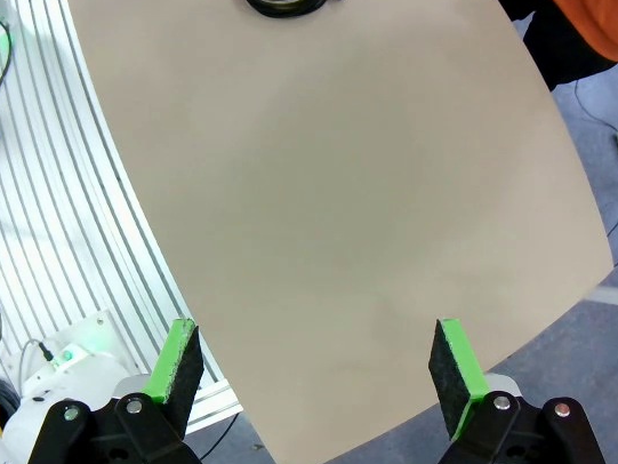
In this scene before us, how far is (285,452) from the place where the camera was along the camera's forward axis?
0.476m

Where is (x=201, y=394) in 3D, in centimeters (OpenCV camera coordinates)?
(-16.9, 25.8, 60.9)

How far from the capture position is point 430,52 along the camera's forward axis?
51.5 centimetres

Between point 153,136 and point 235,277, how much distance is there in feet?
0.645

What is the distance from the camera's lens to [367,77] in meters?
0.503

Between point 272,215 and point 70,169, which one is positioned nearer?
point 272,215

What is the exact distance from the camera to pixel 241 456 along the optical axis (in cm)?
136.3

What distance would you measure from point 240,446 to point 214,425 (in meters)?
0.126

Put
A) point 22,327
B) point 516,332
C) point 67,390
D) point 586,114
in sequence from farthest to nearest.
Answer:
point 586,114 → point 22,327 → point 516,332 → point 67,390

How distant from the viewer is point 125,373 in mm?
571

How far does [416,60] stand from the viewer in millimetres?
512

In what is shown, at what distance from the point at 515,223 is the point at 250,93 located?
39.0 centimetres

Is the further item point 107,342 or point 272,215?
point 107,342

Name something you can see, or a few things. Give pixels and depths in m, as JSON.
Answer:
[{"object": "worktop", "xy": [366, 176], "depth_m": 0.499}]

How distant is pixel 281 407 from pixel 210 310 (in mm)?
148

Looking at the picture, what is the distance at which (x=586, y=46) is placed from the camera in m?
0.603

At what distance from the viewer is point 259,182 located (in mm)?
483

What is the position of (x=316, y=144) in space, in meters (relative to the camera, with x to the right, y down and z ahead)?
(0.010, -0.105, 0.493)
